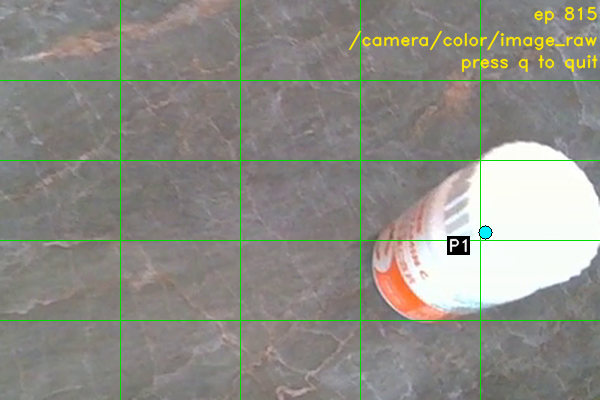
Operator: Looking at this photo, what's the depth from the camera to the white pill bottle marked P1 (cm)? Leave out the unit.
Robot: 16.5
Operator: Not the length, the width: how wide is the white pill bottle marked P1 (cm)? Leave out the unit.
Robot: 4.2
